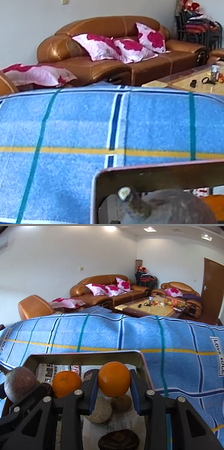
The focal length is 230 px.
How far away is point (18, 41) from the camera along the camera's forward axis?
84.22 inches

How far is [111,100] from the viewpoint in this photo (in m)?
0.250

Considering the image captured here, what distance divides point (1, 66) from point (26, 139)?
217.4 centimetres

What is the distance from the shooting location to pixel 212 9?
141.90 inches

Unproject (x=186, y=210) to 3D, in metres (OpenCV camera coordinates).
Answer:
(0.028, 0.038, 0.079)

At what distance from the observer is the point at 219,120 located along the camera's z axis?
222 mm

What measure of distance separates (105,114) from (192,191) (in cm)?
11.7

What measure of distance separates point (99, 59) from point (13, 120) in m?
1.846

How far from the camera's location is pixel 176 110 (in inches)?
9.18

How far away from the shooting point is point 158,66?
2326 mm

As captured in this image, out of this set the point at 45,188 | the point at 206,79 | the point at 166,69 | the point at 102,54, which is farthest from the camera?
the point at 166,69

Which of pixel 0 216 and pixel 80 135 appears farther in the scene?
pixel 80 135

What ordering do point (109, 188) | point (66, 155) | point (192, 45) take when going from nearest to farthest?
point (109, 188), point (66, 155), point (192, 45)

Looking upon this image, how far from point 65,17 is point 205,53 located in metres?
2.050

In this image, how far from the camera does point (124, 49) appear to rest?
232.8 cm

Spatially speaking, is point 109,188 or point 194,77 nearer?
point 109,188

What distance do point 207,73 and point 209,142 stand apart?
166.4 cm

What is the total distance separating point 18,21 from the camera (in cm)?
207.4

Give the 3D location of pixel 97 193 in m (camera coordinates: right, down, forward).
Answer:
(-0.011, 0.055, 0.151)

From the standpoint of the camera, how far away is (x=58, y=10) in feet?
7.758

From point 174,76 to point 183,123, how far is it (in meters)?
1.489

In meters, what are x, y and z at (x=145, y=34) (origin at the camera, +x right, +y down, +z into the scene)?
(0.377, -0.996, 2.797)

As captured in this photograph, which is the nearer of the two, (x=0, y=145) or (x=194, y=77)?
(x=0, y=145)
